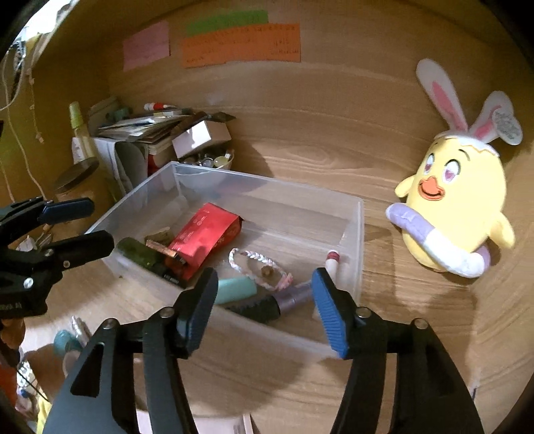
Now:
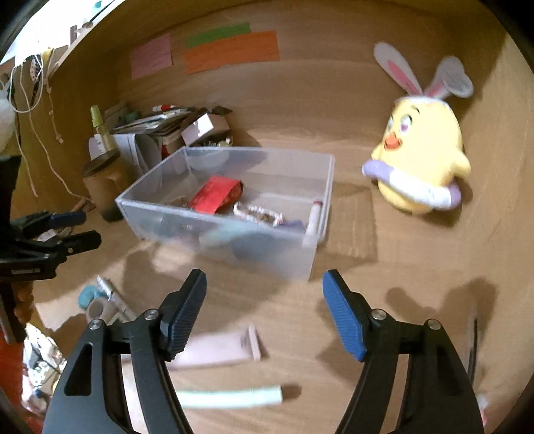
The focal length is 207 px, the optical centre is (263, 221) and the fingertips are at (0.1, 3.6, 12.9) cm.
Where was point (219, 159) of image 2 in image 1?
[215, 178]
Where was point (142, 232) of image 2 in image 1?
[119, 268]
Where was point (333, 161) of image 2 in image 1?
[361, 208]
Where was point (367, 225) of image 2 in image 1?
[387, 285]
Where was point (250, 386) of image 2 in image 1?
out of view
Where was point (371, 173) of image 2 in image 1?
[401, 224]
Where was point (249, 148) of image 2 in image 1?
[253, 175]
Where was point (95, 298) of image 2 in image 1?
[70, 349]
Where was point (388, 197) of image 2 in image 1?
[413, 251]
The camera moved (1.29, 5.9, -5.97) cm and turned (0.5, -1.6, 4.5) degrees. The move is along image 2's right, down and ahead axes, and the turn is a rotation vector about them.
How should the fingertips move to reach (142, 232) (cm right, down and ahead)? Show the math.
In image 1: (119, 268)
Lens distortion: too large to triangulate
Depth ≈ 26.4 cm
Right of the camera ≈ -17.6 cm
Down from the camera ≈ 1.6 cm
Offset = (right, down, depth) - fingertips = (-17.6, 1.6, 26.4) - (0.1, 3.6, 12.9) = (-17.7, -2.0, 13.5) cm
Between the fingers? no
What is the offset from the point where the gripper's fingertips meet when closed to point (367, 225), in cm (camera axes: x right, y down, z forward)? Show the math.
In image 1: (387, 285)
Lens distortion: too large to triangulate
Depth ≈ 25.7 cm
Right of the camera ≈ 14.3 cm
Down from the camera ≈ 0.5 cm
Offset = (right, down, depth) - fingertips = (14.3, 0.5, 25.7) - (0.1, 3.6, 12.9) = (14.2, -3.1, 12.8) cm
Between the fingers? no
